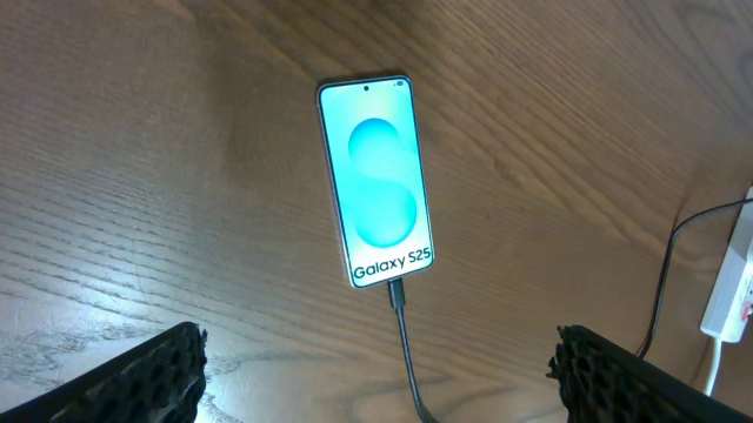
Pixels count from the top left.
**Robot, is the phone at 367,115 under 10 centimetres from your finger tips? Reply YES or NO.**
NO

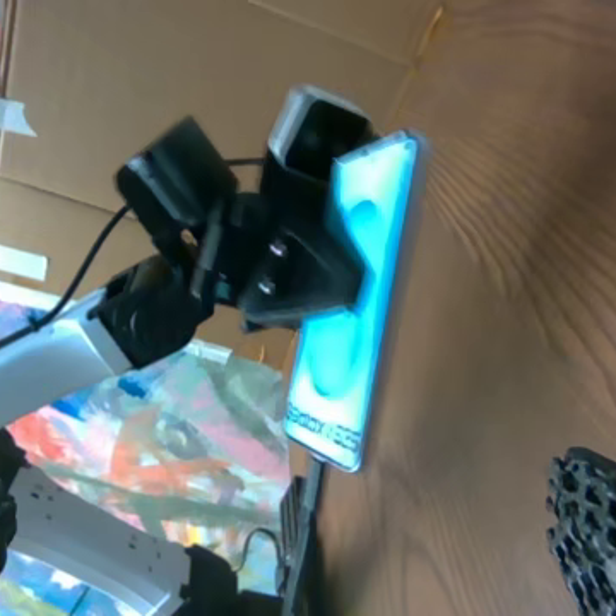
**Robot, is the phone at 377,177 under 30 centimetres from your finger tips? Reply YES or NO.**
YES

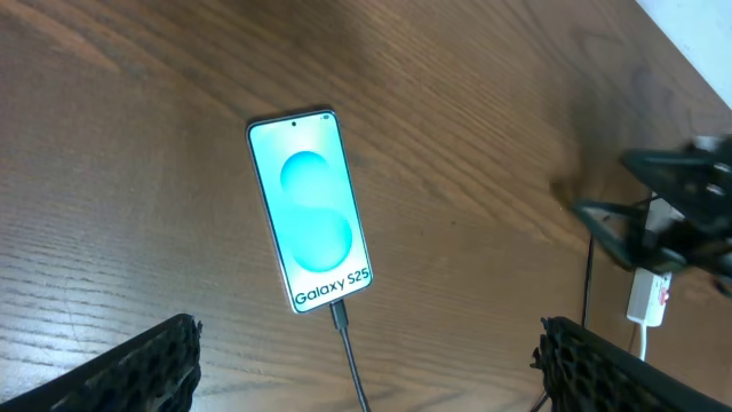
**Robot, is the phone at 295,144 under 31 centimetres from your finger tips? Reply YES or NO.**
YES

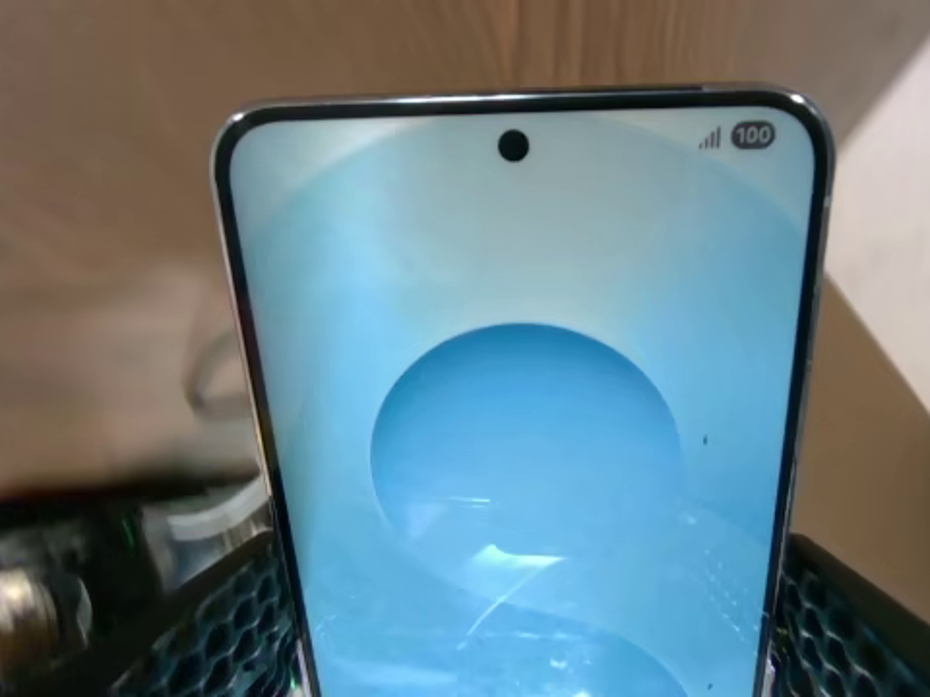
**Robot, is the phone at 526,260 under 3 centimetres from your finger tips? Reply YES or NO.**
NO

